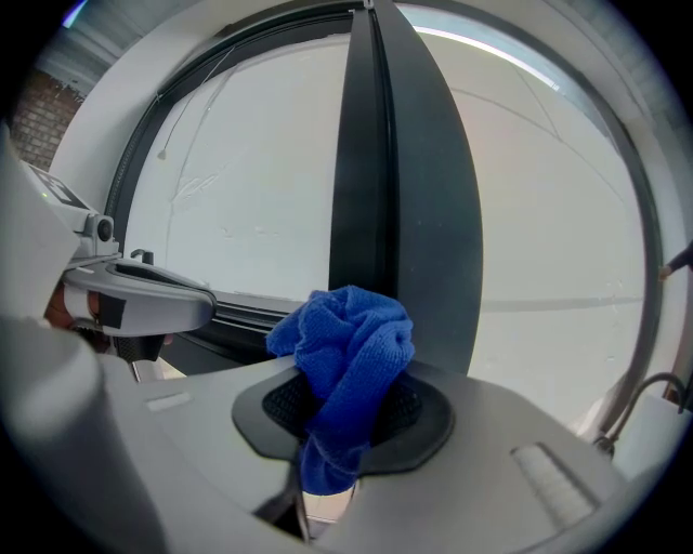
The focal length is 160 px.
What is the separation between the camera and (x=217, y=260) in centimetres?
22.4

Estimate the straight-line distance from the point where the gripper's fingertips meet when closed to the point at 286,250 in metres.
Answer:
0.152

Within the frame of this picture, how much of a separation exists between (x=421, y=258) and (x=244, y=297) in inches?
8.95

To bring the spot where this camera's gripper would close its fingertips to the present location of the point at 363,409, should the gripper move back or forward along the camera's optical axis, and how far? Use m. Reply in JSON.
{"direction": "back", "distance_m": 0.038}

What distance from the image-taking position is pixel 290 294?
209 mm

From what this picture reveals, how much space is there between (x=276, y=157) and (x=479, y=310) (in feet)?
1.027

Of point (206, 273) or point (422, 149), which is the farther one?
point (206, 273)

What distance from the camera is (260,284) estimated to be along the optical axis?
215 mm

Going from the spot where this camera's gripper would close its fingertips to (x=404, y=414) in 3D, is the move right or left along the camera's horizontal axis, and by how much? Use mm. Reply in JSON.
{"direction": "right", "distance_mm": 35}

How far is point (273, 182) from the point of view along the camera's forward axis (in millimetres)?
212

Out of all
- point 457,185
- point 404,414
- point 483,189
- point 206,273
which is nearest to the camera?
point 404,414

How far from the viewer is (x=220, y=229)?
223mm

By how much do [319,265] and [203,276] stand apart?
21.6 centimetres

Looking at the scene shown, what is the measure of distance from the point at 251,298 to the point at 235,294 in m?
0.037

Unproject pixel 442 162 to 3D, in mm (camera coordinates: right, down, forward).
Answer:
(67, -78, 92)

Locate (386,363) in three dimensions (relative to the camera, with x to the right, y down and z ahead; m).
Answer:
(0.019, 0.043, 0.072)

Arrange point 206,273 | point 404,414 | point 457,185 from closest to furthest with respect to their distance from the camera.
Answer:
1. point 404,414
2. point 457,185
3. point 206,273

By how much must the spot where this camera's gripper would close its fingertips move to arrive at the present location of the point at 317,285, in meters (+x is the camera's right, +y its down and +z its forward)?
(-0.030, -0.039, 0.097)

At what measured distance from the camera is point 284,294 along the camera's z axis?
0.210 meters

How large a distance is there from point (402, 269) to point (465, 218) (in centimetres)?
5.5

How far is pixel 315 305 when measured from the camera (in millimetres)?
89

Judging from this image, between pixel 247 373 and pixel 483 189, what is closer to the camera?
pixel 247 373

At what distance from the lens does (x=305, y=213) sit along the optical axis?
0.206 meters

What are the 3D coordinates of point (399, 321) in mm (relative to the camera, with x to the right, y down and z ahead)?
(29, 27, 88)

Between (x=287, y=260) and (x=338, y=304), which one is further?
(x=287, y=260)

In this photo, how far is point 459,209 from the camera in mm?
91

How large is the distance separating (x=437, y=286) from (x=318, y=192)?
18.6 centimetres
